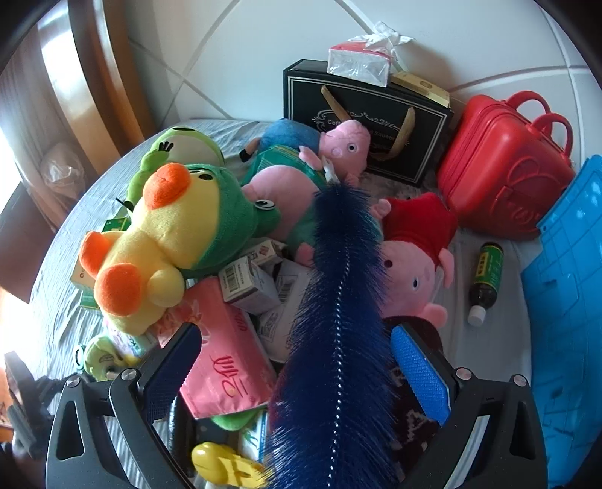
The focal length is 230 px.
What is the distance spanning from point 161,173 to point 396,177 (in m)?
0.391

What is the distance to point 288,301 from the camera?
0.228 m

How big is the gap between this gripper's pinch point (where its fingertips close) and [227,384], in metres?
0.091

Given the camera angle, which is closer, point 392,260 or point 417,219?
point 392,260

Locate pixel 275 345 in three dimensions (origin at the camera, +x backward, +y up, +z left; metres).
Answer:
(-0.203, -0.083, 0.020)

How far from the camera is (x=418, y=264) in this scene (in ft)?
0.726

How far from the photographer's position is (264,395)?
15.9 centimetres

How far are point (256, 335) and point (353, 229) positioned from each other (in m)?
0.127

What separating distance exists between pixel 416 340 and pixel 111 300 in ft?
0.579

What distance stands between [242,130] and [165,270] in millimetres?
451

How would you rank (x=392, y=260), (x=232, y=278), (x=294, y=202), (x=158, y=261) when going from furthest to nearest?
(x=294, y=202)
(x=392, y=260)
(x=232, y=278)
(x=158, y=261)

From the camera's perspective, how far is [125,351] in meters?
0.195

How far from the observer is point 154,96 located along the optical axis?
1.682 ft

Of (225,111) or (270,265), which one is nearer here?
(270,265)

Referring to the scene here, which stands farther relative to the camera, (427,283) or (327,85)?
(327,85)

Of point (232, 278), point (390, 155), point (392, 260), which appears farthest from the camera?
point (390, 155)

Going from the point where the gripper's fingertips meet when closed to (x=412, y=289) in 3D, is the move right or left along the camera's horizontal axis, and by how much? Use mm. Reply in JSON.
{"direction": "right", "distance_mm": 115}

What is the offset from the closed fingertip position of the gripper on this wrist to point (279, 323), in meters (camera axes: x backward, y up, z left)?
(-0.083, -0.027, 0.018)

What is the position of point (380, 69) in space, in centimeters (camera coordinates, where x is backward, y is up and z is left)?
(-22.4, 25.3, -11.3)

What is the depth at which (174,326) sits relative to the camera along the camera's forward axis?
0.178m

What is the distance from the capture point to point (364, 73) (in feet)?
0.783

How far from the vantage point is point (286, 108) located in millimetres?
350

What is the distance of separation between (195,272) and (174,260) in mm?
22

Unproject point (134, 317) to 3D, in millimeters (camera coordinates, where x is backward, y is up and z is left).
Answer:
(-147, -48, 129)

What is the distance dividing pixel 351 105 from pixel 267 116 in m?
0.291

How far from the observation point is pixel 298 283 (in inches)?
9.43

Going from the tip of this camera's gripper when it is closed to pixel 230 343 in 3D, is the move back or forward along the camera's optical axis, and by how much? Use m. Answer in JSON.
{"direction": "forward", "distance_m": 0.041}
